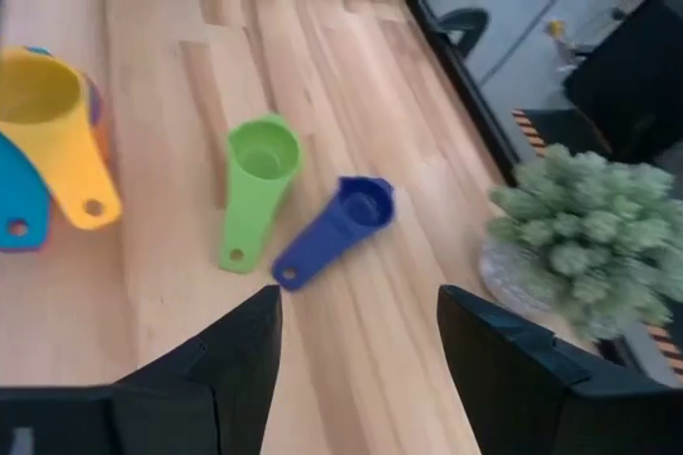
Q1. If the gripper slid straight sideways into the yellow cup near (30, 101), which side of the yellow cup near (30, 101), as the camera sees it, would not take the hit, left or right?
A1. left

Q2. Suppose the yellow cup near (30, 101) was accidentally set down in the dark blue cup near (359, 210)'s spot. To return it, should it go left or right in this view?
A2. left

